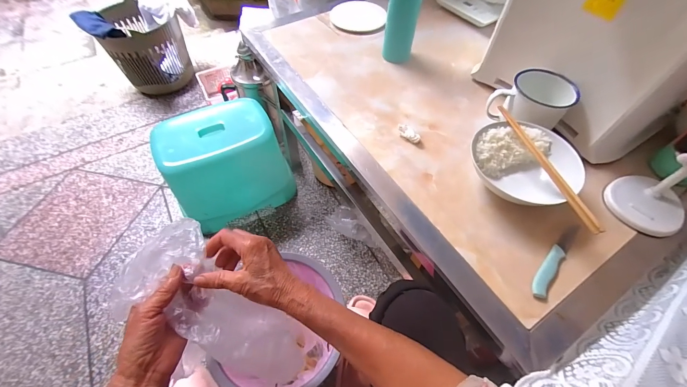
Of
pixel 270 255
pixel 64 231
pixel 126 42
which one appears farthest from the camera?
pixel 126 42

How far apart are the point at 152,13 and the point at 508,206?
158.5cm

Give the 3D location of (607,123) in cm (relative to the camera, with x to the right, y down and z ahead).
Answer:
(40.5, -10.7, 45.8)

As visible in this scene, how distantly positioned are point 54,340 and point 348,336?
95.2 cm

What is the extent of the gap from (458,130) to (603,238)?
0.27m

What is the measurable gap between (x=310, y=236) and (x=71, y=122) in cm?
120.6

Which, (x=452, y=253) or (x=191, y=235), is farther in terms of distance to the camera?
(x=452, y=253)

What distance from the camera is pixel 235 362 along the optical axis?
36.4cm

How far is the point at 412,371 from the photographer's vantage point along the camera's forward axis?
0.30 metres

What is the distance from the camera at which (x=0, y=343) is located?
78.6cm

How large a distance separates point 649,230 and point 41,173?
5.711ft

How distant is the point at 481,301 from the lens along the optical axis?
0.39 meters

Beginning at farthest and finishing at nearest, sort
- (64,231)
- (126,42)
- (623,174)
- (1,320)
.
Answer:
1. (126,42)
2. (64,231)
3. (1,320)
4. (623,174)

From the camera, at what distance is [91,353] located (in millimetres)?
787

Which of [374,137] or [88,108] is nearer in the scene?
[374,137]

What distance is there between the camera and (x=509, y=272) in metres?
0.40

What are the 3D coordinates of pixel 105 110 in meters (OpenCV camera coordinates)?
(-1.091, -0.380, 1.370)

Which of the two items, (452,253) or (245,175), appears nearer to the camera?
(452,253)

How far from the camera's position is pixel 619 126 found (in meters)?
0.45

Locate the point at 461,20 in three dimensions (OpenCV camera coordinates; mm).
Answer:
(294, -430, 742)

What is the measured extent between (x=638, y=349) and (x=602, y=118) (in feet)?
1.07

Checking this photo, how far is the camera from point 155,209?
3.469 ft

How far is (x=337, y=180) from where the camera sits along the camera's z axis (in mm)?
750
